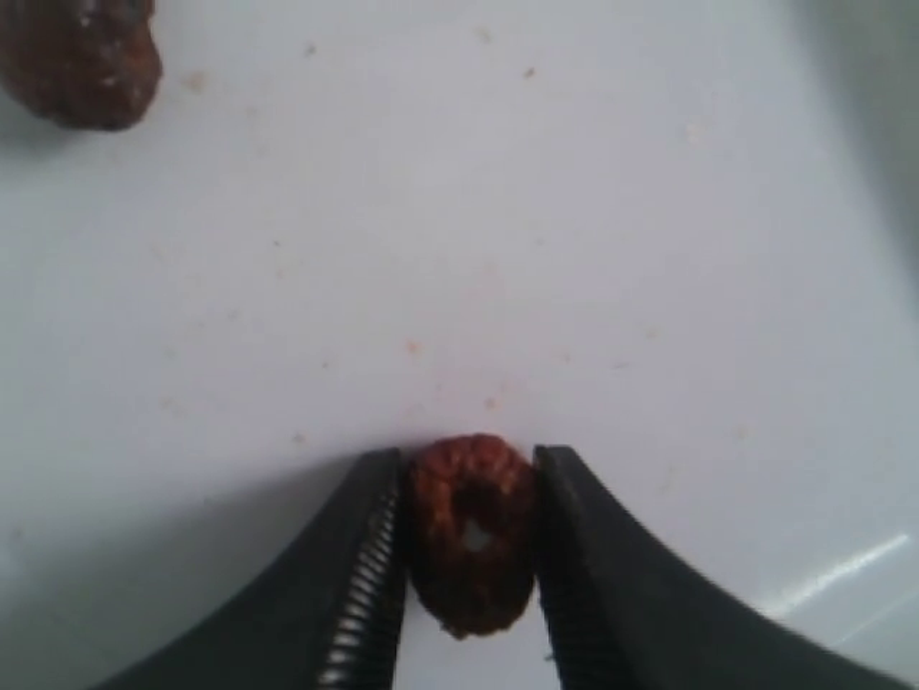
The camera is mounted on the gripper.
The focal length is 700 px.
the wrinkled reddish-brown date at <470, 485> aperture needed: 0.019 meters.
